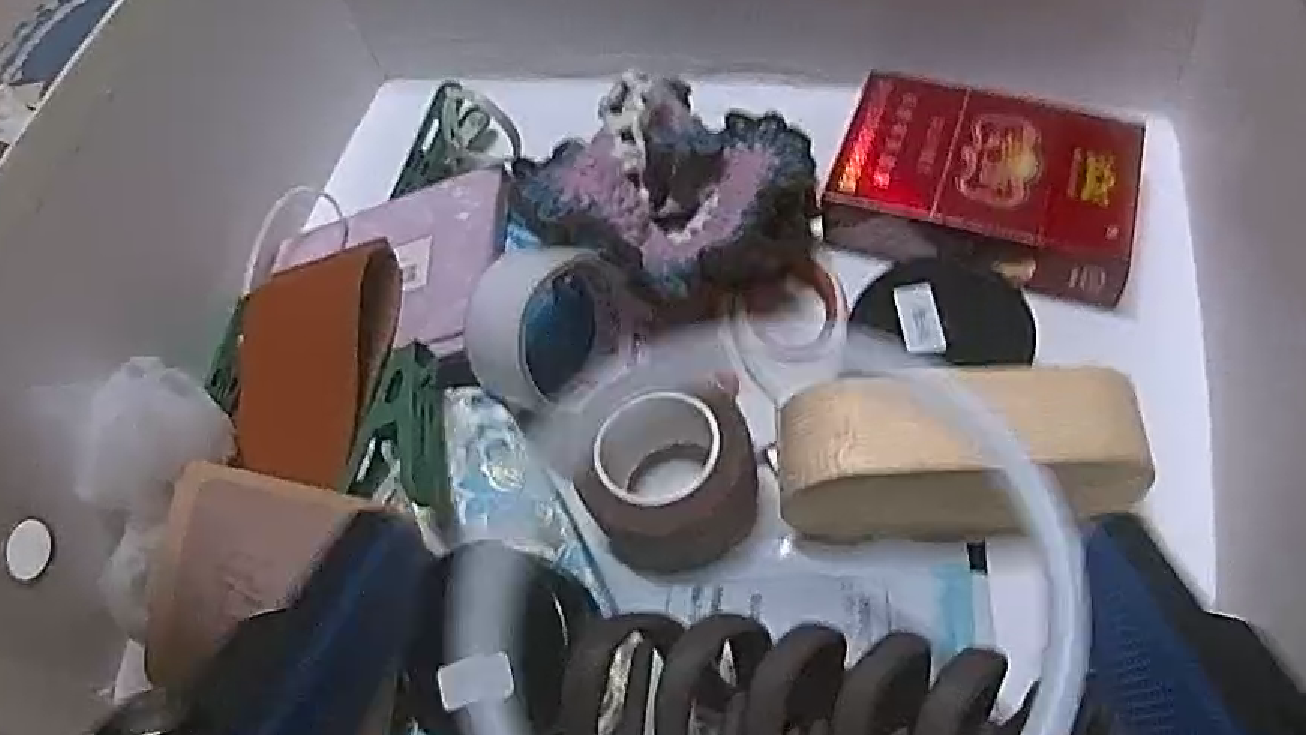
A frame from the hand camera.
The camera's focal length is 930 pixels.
For my lab report, what is the width of the brown tape roll at [663, 524], in centimeters? Don't use digits. -> four centimetres
How long is the red cigarette pack, as best you can tell, in centimeters? Don't use digits. -> nine centimetres
How far does the red cigarette pack at [1021, 185] sit from the brown tape roll at [663, 524], in centimeters? Don't use digits. -> fourteen centimetres
How far into the scene is the brown tape roll at [663, 524], counting from the camera, in centimeters? Don't use digits. -> twenty centimetres
